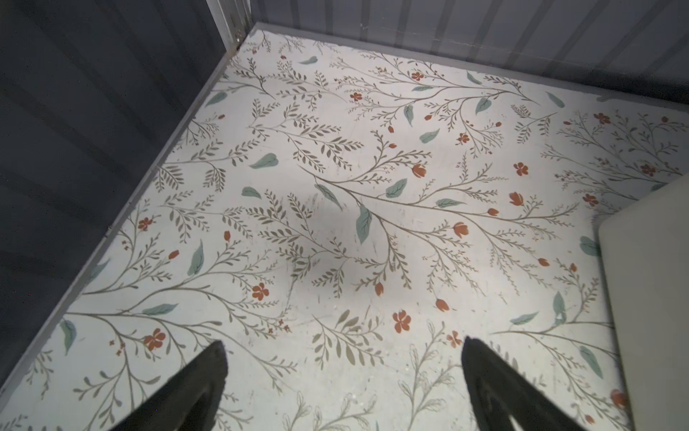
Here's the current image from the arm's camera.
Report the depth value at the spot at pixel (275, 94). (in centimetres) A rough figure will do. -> about 31 cm
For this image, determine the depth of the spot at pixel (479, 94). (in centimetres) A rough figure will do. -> about 32 cm
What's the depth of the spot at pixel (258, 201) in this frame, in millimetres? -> about 252 mm
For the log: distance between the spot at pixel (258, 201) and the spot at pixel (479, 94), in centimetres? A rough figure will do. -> about 31 cm
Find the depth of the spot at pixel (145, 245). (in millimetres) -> about 233 mm
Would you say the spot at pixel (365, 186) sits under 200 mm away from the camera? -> nope
